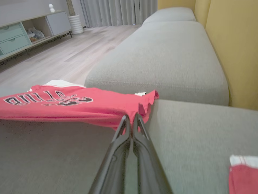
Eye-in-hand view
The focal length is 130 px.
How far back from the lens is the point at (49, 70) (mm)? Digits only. 1567
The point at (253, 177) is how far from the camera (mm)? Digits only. 144
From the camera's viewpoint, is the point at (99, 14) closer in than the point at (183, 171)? no
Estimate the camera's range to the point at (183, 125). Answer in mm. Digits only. 252
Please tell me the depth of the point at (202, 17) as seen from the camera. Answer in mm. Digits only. 1225
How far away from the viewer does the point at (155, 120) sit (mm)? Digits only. 268
